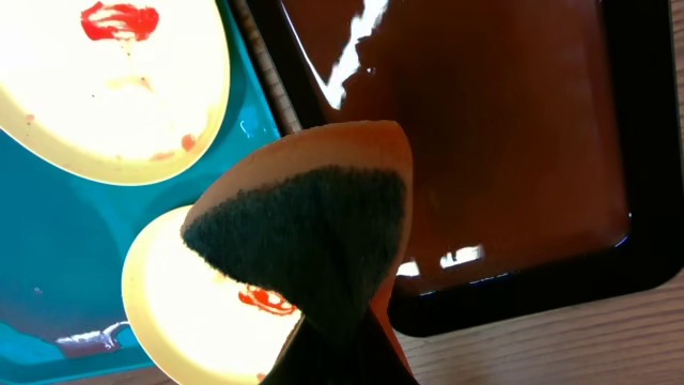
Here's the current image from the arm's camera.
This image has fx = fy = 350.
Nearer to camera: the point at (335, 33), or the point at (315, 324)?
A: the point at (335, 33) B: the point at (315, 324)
B: the point at (315, 324)

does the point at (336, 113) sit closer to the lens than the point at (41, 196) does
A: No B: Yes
B: Yes

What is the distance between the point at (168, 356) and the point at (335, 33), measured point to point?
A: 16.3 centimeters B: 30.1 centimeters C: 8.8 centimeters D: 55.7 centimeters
B: 30.1 centimeters

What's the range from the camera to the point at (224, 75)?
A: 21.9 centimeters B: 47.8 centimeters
A: 21.9 centimeters

